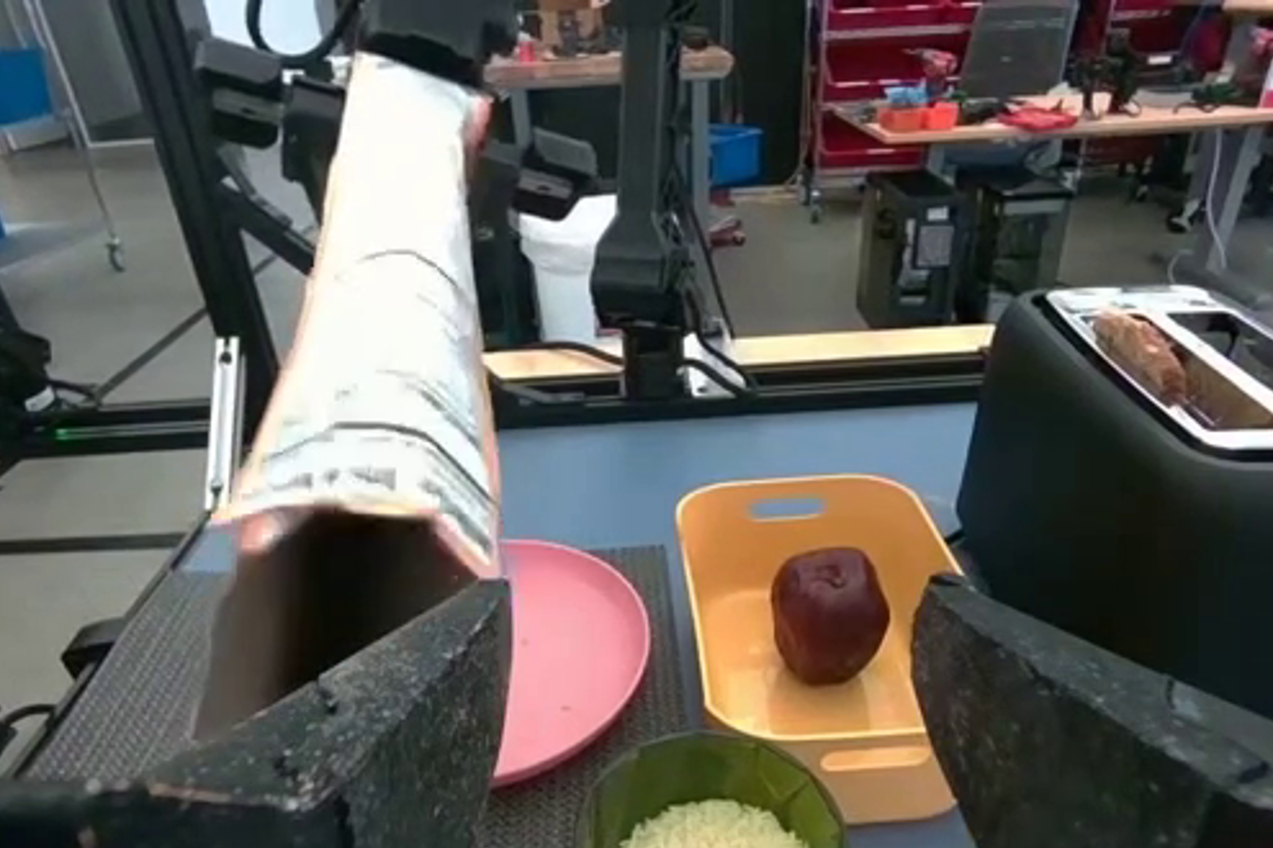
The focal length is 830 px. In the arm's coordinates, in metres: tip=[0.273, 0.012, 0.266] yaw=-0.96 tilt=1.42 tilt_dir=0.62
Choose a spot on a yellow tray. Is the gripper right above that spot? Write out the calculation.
Yellow tray: pixel (906, 556)
Where the gripper would land: below the image
Gap right in the image ≈ 0.140 m
Gap up in the image ≈ 0.315 m
Image right, in the arm's axes = (cos(yaw), sin(yaw)) = (cos(-0.96), sin(-0.96)) = (0.574, -0.819)
Image up, in the arm's axes = (-sin(yaw), cos(yaw)) = (0.819, 0.574)
Move = gap right * image right + gap up * image up = 0.140 * (0.574, -0.819) + 0.315 * (0.819, 0.574) = (0.338, 0.066) m
New position = tip + move = (0.273, 0.012) + (0.338, 0.066) = (0.611, 0.078) m
Length of the move = sqrt(0.338^2 + 0.066^2) = 0.344 m
Lined up (within 0.02 m)? 0.344 >= 0.02, so no
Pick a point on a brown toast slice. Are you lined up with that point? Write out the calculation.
Brown toast slice: pixel (1161, 348)
Where the gripper would land: below the image
Gap right in the image ≈ 0.240 m
Gap up in the image ≈ 0.284 m
Image right, in the arm's axes = (cos(yaw), sin(yaw)) = (cos(-0.96), sin(-0.96)) = (0.574, -0.819)
Image up, in the arm's axes = (-sin(yaw), cos(yaw)) = (0.819, 0.574)
Move = gap right * image right + gap up * image up = 0.240 * (0.574, -0.819) + 0.284 * (0.819, 0.574) = (0.370, -0.034) m
New position = tip + move = (0.273, 0.012) + (0.370, -0.034) = (0.643, -0.022) m
Length of the move = sqrt(0.370^2 + (-0.034)^2) = 0.372 m
Lined up (within 0.02 m)? 0.372 >= 0.02, so no
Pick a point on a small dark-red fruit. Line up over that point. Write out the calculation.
Small dark-red fruit: pixel (831, 612)
Where the gripper would land: below the image
Gap right in the image ≈ 0.081 m
Gap up in the image ≈ 0.246 m
Image right, in the arm's axes = (cos(yaw), sin(yaw)) = (cos(-0.96), sin(-0.96)) = (0.574, -0.819)
Image up, in the arm's axes = (-sin(yaw), cos(yaw)) = (0.819, 0.574)
Move = gap right * image right + gap up * image up = 0.081 * (0.574, -0.819) + 0.246 * (0.819, 0.574) = (0.248, 0.075) m
New position = tip + move = (0.273, 0.012) + (0.248, 0.075) = (0.521, 0.087) m
Length of the move = sqrt(0.248^2 + 0.075^2) = 0.259 m
Lined up before the move (within 0.02 m)? 0.259 >= 0.02, so no
